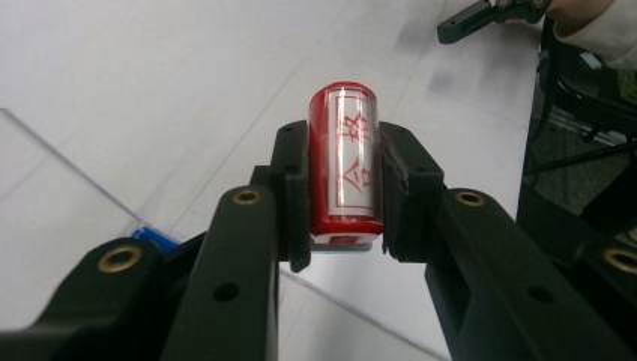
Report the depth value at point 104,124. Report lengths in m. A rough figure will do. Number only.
0.23
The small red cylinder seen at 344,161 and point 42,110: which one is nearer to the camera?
small red cylinder seen at 344,161
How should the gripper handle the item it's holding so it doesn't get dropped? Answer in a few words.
Grip both sides firmly but gently
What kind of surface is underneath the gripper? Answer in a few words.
A plain white tabletop
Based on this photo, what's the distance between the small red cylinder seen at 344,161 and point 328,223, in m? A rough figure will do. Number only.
0.02
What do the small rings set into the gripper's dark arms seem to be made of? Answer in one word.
Brass
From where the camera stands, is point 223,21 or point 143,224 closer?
point 143,224
